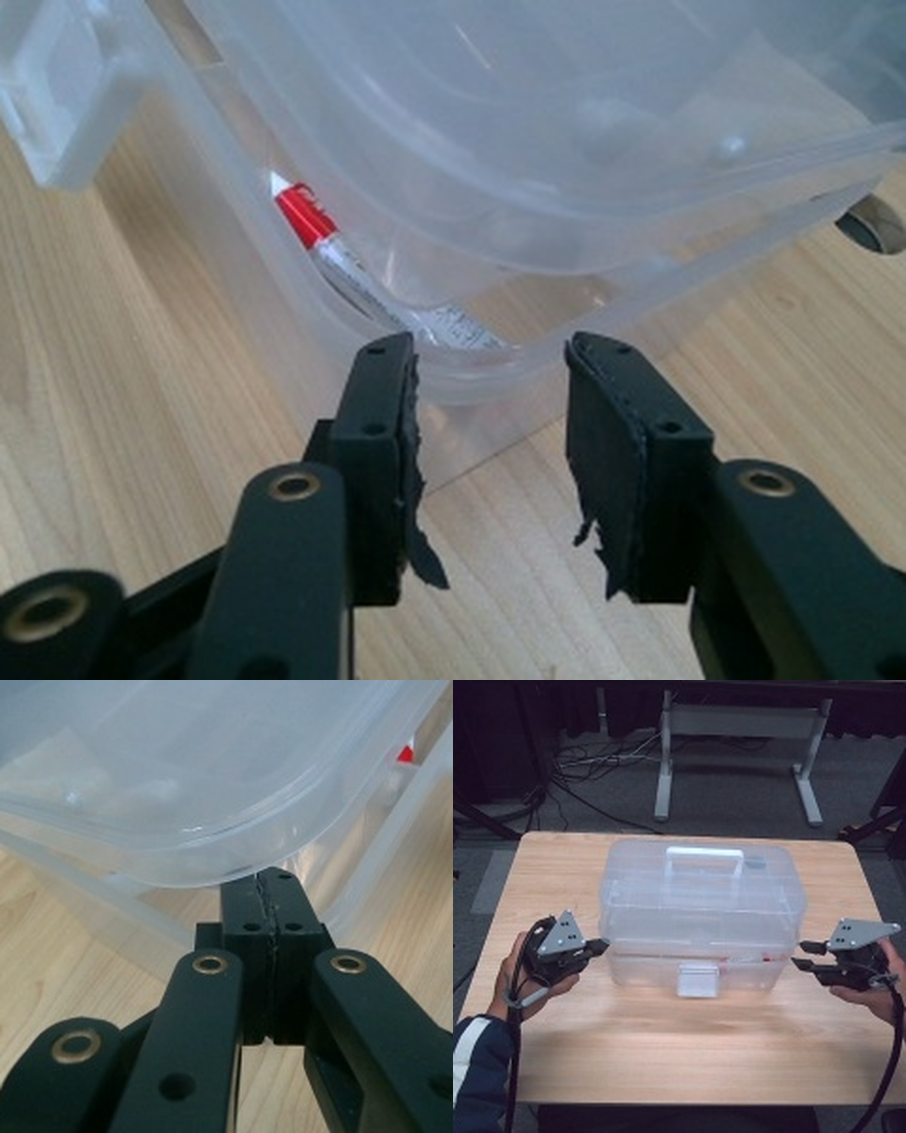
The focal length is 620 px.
- How far away does the red-capped tube located at (332, 256) sit from the point where this was shot?
- approximately 8.8 inches
- How far away does point (677, 408) sit from the point where this was shot?
- approximately 3.1 inches
- How far away does point (46, 247) sit from the point where this was shot?
- approximately 8.7 inches
